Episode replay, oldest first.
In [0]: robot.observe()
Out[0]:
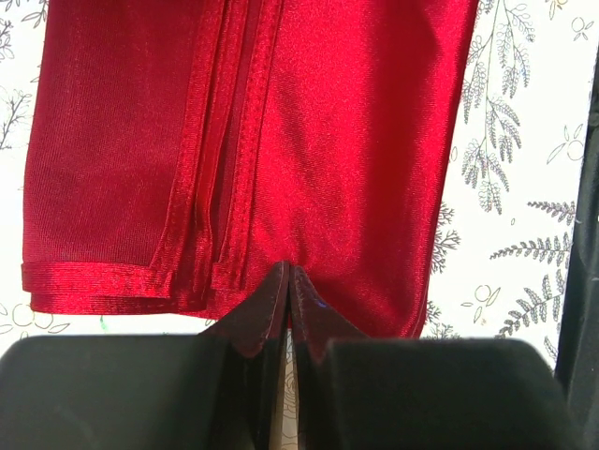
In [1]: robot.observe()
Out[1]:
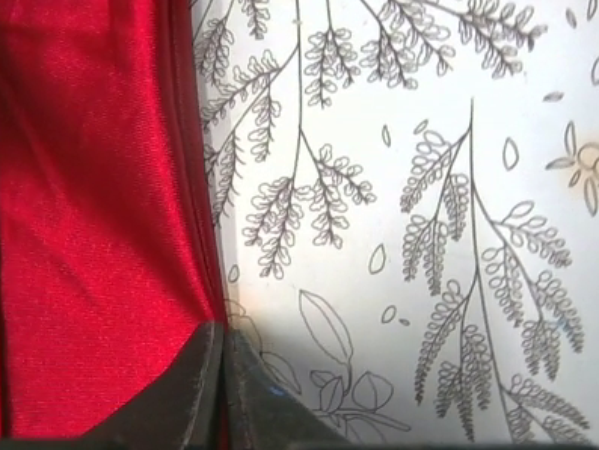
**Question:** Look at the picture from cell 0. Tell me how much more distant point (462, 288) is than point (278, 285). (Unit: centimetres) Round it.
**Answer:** 4 cm

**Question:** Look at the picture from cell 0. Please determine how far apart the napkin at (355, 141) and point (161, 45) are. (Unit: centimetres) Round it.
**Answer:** 8 cm

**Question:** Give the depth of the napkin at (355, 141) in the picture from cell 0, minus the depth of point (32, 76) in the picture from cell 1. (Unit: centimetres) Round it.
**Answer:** -2 cm

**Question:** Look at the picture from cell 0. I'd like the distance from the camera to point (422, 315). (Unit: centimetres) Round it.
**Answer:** 15 cm

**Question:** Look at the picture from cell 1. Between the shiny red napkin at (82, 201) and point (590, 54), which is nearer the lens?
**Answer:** point (590, 54)

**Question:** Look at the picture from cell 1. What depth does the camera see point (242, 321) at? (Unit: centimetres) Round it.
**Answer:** 15 cm

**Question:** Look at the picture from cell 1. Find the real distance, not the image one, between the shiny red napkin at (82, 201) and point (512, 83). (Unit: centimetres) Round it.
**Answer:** 11 cm

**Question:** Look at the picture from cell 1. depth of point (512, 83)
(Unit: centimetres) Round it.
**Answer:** 14 cm

